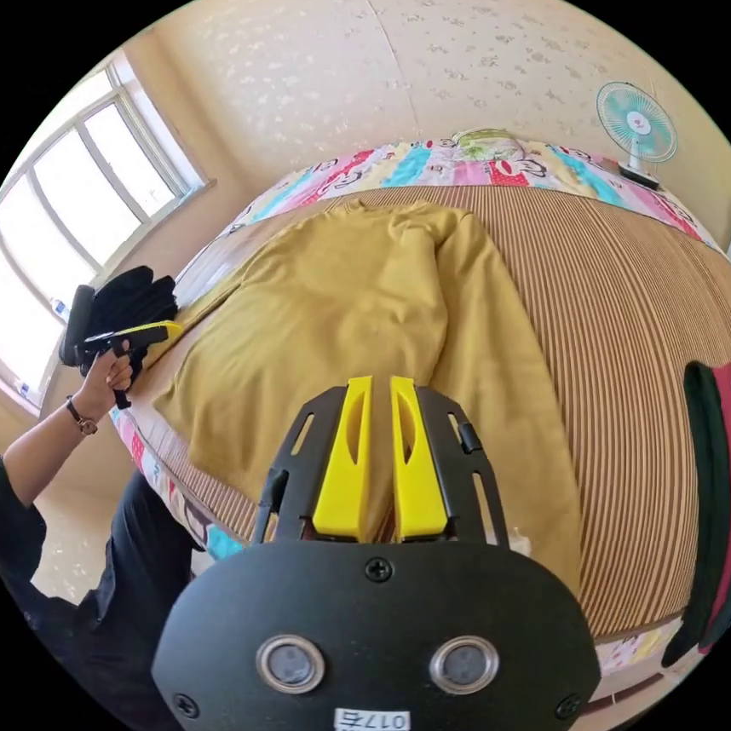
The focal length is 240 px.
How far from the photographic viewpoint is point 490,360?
0.248 m

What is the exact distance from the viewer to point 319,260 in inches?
18.80

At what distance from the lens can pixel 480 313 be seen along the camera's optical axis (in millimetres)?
285

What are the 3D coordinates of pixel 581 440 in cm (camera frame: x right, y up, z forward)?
(23.1, -7.5, 18.2)

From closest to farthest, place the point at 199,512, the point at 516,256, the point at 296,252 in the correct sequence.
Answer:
the point at 199,512
the point at 516,256
the point at 296,252

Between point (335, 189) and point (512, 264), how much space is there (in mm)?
862

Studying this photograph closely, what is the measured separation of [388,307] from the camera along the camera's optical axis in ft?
1.088

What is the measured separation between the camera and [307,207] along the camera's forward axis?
2.679 feet

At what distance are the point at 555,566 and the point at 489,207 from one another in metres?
0.684

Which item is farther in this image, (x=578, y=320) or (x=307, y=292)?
(x=307, y=292)

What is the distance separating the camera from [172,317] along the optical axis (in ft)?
2.334

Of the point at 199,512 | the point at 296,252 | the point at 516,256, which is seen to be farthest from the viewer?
the point at 296,252

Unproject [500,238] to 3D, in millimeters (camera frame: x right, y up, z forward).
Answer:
(263, 257, 393)

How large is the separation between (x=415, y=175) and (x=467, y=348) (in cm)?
85.5

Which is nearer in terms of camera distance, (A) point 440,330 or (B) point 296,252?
(A) point 440,330

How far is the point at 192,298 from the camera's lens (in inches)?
29.03

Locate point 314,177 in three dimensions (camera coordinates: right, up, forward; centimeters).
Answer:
(-30.4, 111.0, 115.6)

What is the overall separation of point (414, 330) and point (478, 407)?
12.2 centimetres

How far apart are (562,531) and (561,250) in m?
0.462

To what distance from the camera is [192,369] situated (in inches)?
16.63

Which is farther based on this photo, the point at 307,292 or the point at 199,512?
the point at 307,292

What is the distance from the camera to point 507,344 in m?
0.254

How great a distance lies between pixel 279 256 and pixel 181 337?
37.8cm
